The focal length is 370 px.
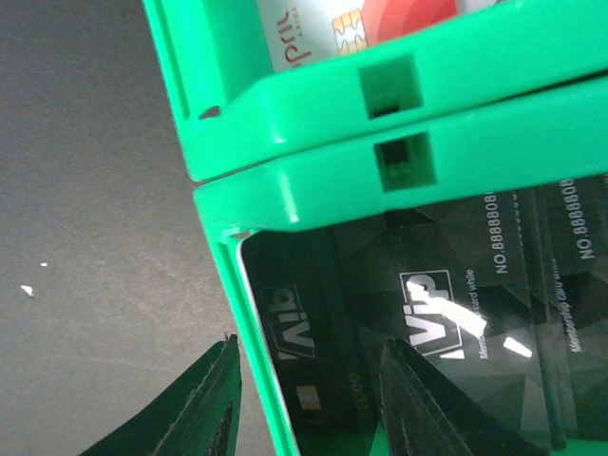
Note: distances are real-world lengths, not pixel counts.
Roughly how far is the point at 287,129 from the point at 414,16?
0.065m

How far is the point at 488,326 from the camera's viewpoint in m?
0.108

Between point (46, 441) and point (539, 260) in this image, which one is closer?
point (539, 260)

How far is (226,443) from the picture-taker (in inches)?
3.21

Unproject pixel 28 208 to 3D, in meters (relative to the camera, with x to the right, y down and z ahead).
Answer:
(-0.119, -0.009, 0.160)

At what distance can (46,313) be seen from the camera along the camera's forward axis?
0.172m

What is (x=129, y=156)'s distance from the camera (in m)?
0.143

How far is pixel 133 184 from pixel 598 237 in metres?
0.155

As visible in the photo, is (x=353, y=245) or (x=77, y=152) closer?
(x=353, y=245)

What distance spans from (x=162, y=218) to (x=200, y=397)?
95mm

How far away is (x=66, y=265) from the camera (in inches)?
6.39

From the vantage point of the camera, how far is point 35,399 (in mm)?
186

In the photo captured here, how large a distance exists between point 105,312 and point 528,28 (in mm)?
175

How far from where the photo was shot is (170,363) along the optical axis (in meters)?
0.161

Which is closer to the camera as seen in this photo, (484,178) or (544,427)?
(484,178)

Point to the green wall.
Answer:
(249, 323)

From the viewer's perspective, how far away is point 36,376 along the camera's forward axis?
0.183 metres

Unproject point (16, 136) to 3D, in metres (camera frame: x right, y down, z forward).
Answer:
(-0.118, -0.039, 0.153)
